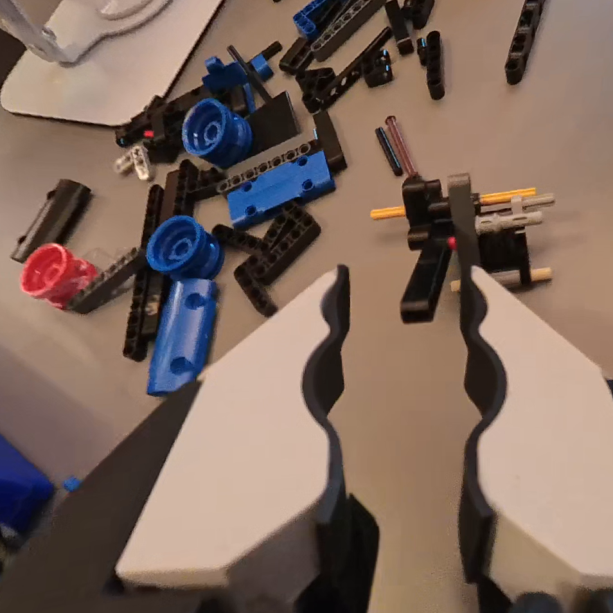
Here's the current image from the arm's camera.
Query: Between point (112,267) and point (255,539), what's closest to the camera?
Result: point (255,539)
Query: Between point (166,57) and point (47,291), what's closest to the camera?
Result: point (47,291)
Query: Between point (511,517) and point (563,344), what's closest to the camera?
Result: point (511,517)
Query: How far is point (255,539) to point (45,534)? [cm]
Result: 2.8
Query: Give me the range from the camera to point (45,534). [cm]
Result: 7.4
Query: What's the length of the vector from point (511,517) to point (47,291)? [cm]
Result: 28.3
Query: So how far is point (112,267) from point (563,344)? [cm]
Result: 24.8
